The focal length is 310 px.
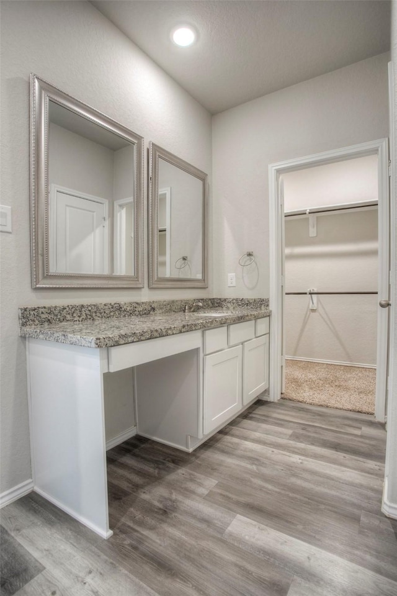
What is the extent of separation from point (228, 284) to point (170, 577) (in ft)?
7.08

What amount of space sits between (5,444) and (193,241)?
1.92 m

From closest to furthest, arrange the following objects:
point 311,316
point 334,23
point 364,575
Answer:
point 364,575
point 334,23
point 311,316

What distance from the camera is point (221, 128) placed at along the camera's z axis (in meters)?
2.90

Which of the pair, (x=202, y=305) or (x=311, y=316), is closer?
(x=202, y=305)

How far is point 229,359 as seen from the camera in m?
2.04

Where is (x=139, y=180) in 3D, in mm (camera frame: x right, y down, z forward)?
(-401, -792, 2076)

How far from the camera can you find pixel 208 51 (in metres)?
2.14

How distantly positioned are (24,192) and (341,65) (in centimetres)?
240

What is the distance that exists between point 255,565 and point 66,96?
2268mm

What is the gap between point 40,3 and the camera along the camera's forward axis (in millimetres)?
1521

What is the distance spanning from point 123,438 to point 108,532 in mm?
802

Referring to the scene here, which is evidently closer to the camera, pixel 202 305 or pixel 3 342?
pixel 3 342

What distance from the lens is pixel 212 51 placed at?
7.02 ft

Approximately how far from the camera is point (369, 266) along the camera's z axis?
3.70 meters

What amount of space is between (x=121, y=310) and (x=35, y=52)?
1384mm

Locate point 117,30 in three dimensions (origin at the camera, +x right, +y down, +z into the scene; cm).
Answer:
(-51, -169, 194)

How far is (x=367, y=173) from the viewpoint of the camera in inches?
142

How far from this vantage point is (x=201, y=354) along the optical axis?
69.4 inches

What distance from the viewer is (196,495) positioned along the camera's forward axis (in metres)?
1.46

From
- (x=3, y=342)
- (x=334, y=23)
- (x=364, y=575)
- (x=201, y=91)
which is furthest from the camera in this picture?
(x=201, y=91)

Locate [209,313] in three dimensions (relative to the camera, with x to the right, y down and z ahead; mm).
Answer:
(87, 127, 2453)
